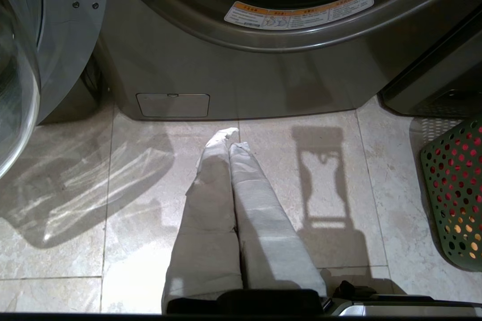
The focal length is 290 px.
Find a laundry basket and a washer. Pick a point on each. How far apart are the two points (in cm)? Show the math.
Laundry basket: pixel (453, 155), depth ≈ 64.4 cm
Washer: pixel (215, 59), depth ≈ 52.7 cm
Offset in the image plane ≈ 56.5 cm
Depth offset = 64.4 - 52.7 = 11.7 cm
Straight-line distance = √(offset in the image plane² + depth offset²) = √(56.5² + 11.7²) = 57.7 cm
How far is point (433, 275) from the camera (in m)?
0.67
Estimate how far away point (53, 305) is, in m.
0.63
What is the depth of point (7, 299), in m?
0.64
